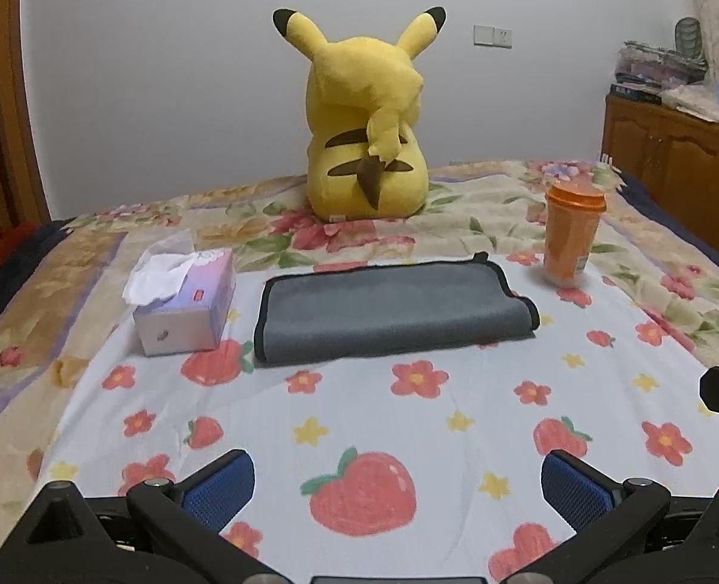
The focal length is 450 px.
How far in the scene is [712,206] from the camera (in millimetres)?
1214

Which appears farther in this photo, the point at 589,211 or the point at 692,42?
the point at 692,42

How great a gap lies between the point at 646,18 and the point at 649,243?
65.05 inches

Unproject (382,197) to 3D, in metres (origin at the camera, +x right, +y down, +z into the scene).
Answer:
(0.040, -0.172, 0.801)

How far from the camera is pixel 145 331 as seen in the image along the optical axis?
0.449 meters

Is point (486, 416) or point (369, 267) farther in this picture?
point (369, 267)

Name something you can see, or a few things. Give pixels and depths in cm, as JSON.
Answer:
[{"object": "light blue strawberry-print cloth", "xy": [397, 415], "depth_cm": 37.1}, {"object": "tissue box", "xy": [184, 301], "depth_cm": 45.0}, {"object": "orange lidded cup", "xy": [572, 232], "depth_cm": 52.4}, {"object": "yellow plush toy", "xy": [367, 127], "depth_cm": 75.2}]

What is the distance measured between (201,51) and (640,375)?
177.9 cm

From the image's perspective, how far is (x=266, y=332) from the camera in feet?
1.462

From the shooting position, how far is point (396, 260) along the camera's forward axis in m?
0.672

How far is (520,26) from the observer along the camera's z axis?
1.579m

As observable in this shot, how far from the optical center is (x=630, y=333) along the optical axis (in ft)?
1.524

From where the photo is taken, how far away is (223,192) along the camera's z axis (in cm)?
105.9

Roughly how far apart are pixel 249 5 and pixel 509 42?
3.470ft

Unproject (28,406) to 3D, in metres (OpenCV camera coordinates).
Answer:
(-0.385, 0.113, 0.397)

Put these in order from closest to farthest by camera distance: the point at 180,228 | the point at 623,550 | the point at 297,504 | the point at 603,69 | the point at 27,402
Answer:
the point at 623,550
the point at 297,504
the point at 27,402
the point at 180,228
the point at 603,69

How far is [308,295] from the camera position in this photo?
539mm

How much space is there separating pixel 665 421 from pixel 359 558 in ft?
0.999
